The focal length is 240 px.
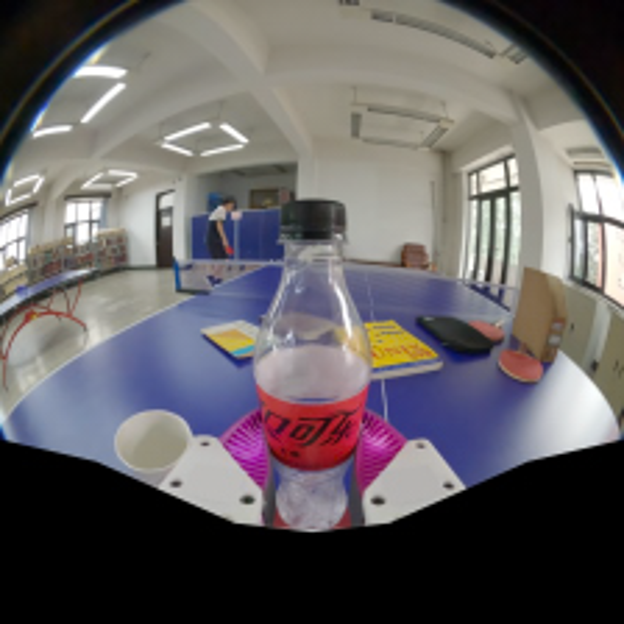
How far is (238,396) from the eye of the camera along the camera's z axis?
1.278 ft

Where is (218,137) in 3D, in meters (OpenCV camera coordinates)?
(-2.424, -4.485, 4.735)

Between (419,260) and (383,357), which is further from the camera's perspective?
(419,260)

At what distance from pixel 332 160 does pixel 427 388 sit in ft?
20.74

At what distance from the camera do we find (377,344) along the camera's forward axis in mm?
572

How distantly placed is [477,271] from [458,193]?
6.894 ft

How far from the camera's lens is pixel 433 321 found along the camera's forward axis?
73.2cm

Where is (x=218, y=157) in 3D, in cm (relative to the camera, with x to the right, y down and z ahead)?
(-274.9, -451.5, 570.0)

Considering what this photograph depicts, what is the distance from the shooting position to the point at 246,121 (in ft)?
13.33

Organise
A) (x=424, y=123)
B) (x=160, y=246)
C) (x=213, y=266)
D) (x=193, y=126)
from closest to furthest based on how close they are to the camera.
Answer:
1. (x=213, y=266)
2. (x=193, y=126)
3. (x=424, y=123)
4. (x=160, y=246)

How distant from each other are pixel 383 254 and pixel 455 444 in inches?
239.68

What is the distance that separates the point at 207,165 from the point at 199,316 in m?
7.21

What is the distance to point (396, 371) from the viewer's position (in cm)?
46.4

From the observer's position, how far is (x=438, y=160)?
4.86 m

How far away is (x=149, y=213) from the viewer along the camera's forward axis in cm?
647.3

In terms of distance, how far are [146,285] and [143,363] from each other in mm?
6008

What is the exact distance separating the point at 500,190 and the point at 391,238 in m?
3.13

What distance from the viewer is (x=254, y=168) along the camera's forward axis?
7.15 m

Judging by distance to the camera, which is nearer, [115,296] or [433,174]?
[115,296]

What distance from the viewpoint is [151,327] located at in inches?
25.47

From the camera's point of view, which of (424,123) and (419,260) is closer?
(424,123)

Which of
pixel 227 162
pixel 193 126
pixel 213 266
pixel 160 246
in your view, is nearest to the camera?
pixel 213 266

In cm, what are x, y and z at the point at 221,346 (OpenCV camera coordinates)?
(-21.6, 8.4, 54.7)
